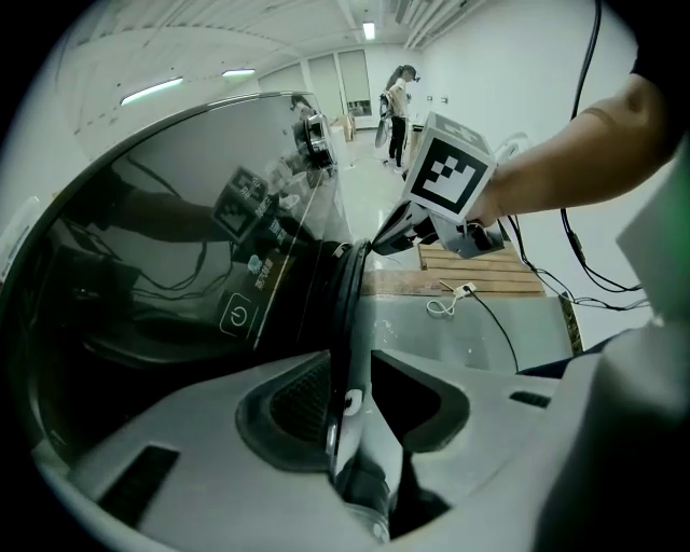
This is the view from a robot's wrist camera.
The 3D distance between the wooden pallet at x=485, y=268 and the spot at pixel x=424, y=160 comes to 130 cm.
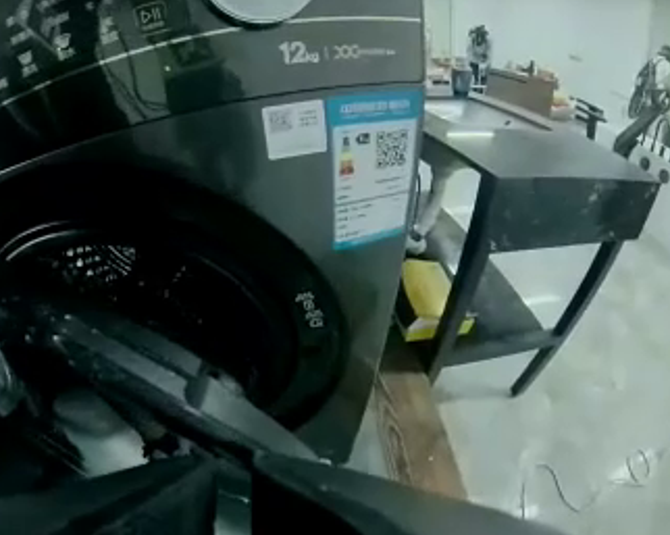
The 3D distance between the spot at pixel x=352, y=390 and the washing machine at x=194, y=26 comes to 41 cm.
